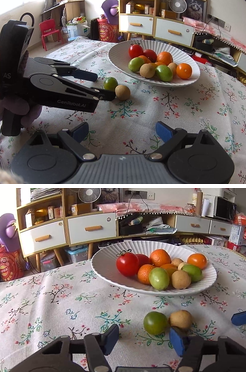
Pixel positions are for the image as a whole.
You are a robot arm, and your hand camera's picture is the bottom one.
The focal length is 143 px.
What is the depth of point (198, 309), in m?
0.191
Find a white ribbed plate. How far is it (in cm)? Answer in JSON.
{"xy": [102, 271], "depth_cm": 19.0}
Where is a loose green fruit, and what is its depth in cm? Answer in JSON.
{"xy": [155, 323], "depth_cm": 15.1}
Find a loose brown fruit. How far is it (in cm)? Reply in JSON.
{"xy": [180, 319], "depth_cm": 14.7}
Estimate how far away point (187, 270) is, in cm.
19.8
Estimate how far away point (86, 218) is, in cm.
84.5
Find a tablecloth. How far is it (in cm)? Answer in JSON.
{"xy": [52, 302], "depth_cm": 19.0}
